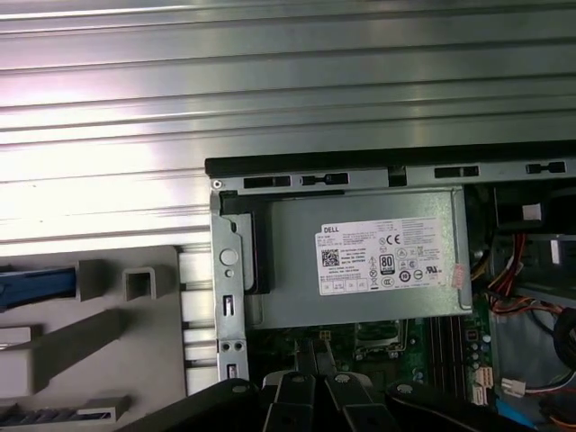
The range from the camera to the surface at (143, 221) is 371 mm.
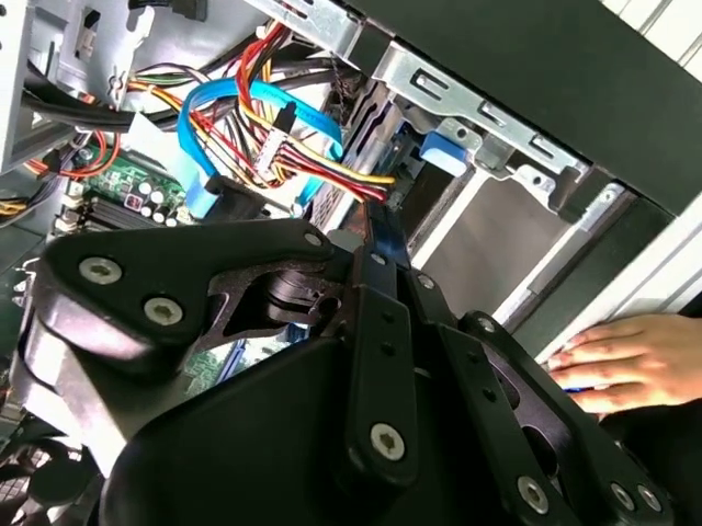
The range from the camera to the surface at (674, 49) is 292 mm.
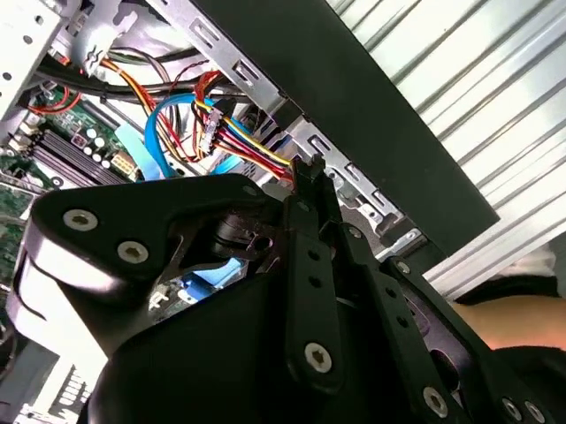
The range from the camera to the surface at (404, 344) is 77 mm.
